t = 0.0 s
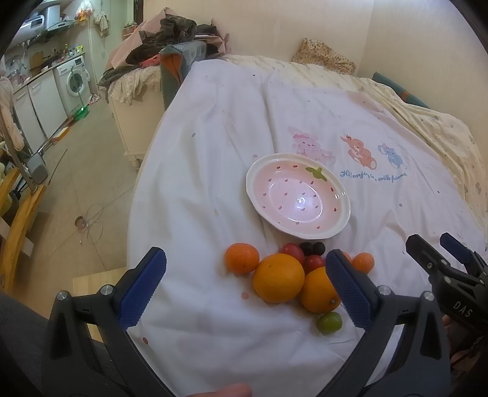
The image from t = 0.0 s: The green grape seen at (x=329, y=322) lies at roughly 17 cm from the camera.
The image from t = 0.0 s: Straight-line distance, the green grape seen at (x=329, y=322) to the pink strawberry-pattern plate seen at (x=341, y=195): 24 cm.
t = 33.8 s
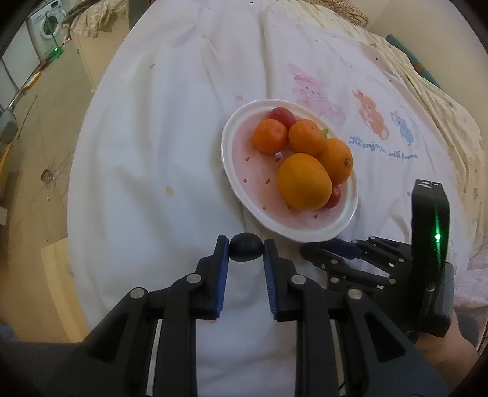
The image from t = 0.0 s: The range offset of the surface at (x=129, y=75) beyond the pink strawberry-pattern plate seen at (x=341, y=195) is 21 cm.
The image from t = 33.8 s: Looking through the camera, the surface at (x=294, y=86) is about 29 cm away.
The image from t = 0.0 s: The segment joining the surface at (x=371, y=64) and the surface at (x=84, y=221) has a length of 262 cm.
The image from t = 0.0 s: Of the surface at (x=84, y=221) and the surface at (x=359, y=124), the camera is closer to the surface at (x=359, y=124).
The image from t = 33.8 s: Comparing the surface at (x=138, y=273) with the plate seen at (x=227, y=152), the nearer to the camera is the surface at (x=138, y=273).
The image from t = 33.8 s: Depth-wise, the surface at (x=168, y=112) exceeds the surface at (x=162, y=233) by 3 cm.
